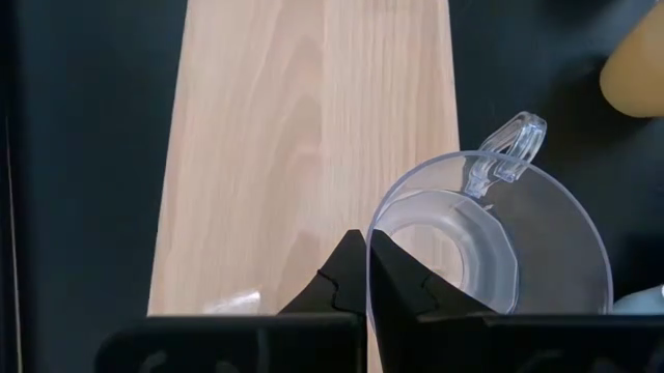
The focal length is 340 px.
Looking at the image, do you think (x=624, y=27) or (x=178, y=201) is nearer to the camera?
(x=178, y=201)

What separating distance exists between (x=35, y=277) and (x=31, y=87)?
6.07 inches

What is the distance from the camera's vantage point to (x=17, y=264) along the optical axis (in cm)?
24.1

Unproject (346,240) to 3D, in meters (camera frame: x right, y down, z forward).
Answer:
(0.003, 0.015, 0.097)

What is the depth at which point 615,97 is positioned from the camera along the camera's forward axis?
10.77 inches

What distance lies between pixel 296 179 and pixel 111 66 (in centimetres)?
19.0

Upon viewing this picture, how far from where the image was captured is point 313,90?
241mm

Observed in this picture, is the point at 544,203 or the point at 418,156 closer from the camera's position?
the point at 544,203

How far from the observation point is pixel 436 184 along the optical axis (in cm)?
14.3

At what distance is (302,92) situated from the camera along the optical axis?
24.1 cm

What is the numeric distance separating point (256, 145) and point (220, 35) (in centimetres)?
9.3

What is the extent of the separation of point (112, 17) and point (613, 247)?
17.81 inches

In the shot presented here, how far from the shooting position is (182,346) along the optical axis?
1.41 inches

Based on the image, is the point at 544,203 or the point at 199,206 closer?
the point at 544,203

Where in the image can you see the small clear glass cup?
[488,238]

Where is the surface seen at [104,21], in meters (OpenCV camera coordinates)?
(-0.199, -0.146, 0.287)

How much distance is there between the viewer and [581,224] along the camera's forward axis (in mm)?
122

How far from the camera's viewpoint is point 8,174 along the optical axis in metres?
0.258
